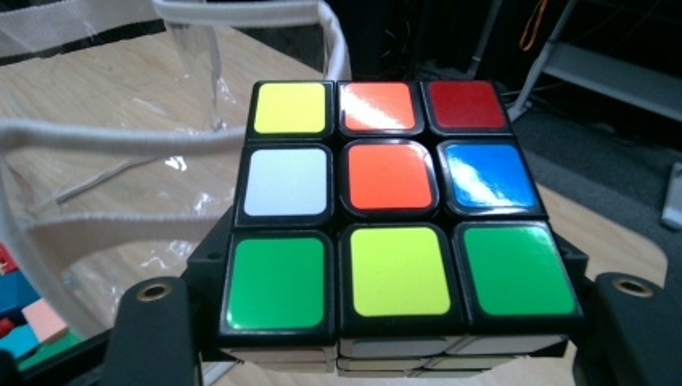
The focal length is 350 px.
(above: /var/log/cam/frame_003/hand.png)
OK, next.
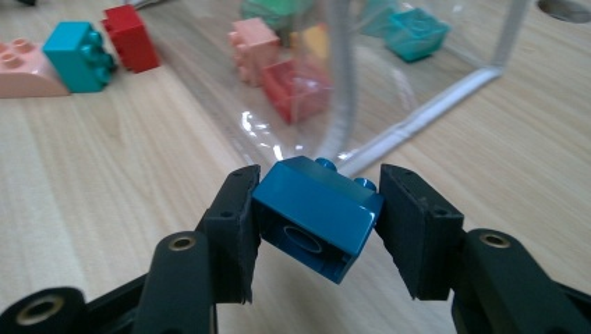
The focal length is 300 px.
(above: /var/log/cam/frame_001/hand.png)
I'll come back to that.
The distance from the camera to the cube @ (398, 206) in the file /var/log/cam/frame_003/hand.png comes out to 0.072 m.
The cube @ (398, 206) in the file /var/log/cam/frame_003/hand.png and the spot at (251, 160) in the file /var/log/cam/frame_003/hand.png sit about 0.034 m from each other.
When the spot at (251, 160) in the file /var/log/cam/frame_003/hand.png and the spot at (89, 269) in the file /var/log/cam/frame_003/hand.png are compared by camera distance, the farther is the spot at (89, 269) in the file /var/log/cam/frame_003/hand.png.
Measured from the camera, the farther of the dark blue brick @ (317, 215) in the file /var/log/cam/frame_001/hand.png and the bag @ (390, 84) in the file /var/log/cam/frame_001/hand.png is the bag.
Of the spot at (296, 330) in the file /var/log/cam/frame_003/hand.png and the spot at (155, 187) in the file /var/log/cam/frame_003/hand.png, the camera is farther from the spot at (155, 187) in the file /var/log/cam/frame_003/hand.png.
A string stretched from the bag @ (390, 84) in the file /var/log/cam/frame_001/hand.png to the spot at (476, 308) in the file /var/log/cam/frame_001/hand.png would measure 0.178 m.
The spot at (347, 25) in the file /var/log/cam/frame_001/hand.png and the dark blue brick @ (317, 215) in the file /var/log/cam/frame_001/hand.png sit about 0.054 m from each other.
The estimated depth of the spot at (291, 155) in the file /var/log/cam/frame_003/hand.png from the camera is 0.079 m.
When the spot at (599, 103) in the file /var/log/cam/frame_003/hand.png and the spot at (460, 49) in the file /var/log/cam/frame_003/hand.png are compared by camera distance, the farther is the spot at (460, 49) in the file /var/log/cam/frame_003/hand.png.
